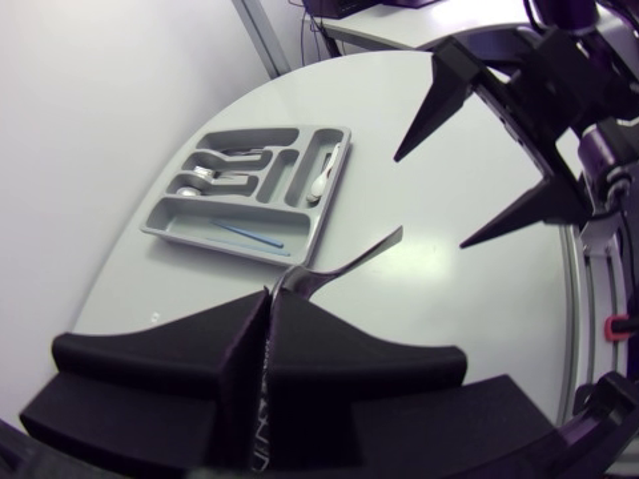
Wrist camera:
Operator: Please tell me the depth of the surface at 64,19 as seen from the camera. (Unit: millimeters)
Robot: 354 millimetres
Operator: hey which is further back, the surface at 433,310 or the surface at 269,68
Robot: the surface at 269,68
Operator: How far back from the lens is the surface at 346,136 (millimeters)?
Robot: 512 millimetres
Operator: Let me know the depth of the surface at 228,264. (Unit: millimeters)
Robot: 476 millimetres
